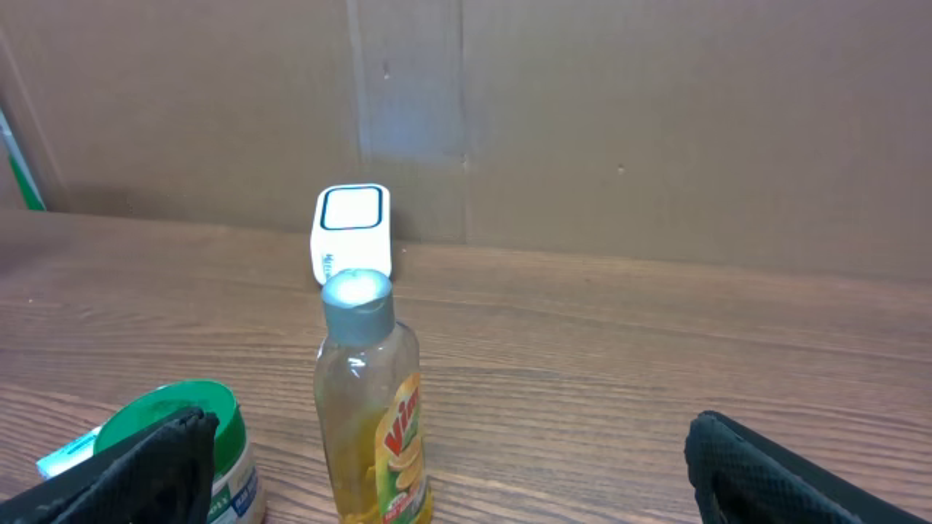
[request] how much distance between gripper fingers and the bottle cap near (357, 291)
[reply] Around 12.1 cm
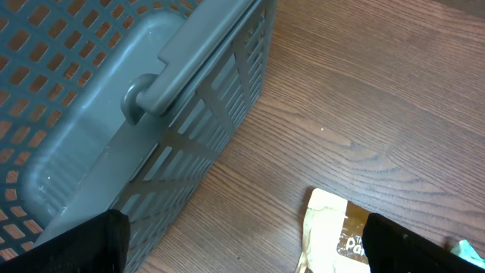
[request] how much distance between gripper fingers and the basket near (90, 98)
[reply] Around 38.1 cm
